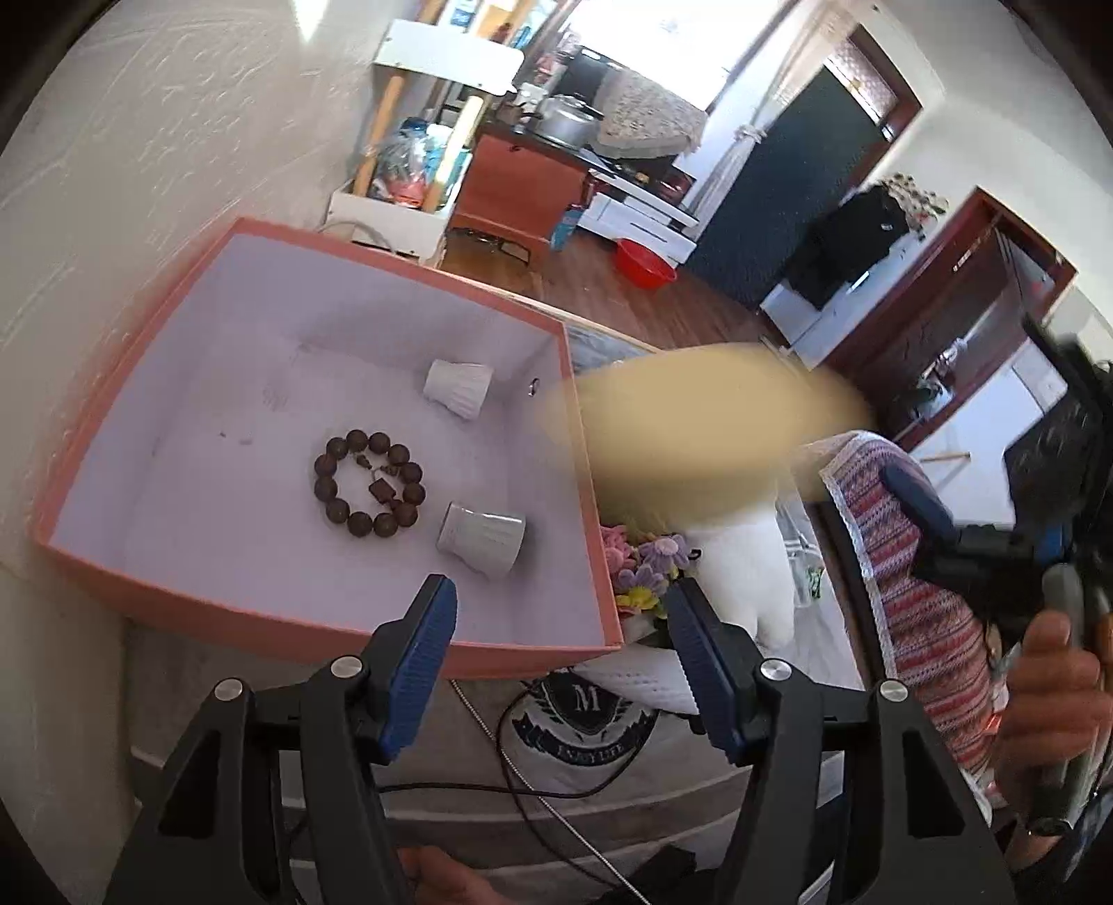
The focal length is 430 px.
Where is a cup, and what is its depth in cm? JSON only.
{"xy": [485, 539], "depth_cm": 32.3}
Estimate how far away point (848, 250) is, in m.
2.09
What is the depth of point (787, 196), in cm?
212.3
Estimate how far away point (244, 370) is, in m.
0.32
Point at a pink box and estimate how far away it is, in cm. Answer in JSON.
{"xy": [229, 466], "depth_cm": 27.0}
